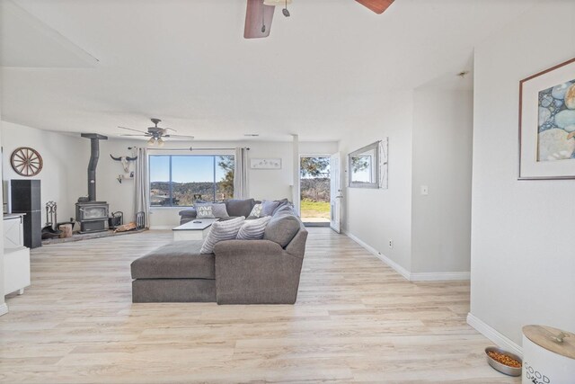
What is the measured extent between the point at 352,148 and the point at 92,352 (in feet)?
17.7

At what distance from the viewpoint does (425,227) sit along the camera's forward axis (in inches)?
131

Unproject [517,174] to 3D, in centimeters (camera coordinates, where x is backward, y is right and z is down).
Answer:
(-183, 160, -13)

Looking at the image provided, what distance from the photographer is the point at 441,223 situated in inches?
131

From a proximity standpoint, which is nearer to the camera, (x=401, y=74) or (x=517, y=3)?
(x=517, y=3)

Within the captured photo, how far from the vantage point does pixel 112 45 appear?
229 cm

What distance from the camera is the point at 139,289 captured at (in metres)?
2.69

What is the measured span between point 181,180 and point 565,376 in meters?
7.70

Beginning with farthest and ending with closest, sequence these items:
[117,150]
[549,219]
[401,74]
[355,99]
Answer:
[117,150] > [355,99] > [401,74] > [549,219]

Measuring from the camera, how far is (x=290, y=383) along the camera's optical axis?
1630mm

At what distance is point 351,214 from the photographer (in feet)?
19.7

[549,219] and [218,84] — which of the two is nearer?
[549,219]

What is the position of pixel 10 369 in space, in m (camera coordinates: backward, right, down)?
(-1.75, -1.84, 1.18)

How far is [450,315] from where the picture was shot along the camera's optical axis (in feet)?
8.09

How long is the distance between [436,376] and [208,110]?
4.29 metres

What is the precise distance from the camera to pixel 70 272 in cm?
363

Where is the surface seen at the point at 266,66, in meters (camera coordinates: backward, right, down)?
(-2.71, -0.22, -1.29)

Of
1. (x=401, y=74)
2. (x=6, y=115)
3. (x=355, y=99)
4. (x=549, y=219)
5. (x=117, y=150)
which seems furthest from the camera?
(x=117, y=150)

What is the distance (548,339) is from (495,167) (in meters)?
1.18

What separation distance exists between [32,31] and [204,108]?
2.32 meters

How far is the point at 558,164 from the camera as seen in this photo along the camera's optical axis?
61.6 inches

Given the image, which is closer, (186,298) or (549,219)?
(549,219)

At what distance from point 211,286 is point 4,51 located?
9.25 ft
